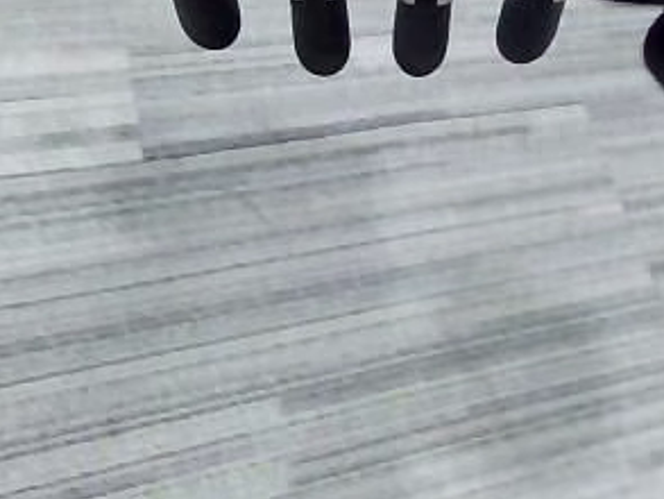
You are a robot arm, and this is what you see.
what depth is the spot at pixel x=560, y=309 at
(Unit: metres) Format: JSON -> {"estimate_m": 0.636}
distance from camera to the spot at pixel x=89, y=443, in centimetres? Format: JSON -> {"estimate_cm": 58.1}
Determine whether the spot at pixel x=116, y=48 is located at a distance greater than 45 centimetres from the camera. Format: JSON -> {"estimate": true}
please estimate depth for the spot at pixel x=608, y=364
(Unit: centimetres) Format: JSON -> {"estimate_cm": 62.6}
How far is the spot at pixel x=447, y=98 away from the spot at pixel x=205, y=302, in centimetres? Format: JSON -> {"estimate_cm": 30.1}
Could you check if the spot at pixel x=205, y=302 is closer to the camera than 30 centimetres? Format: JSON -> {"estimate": false}
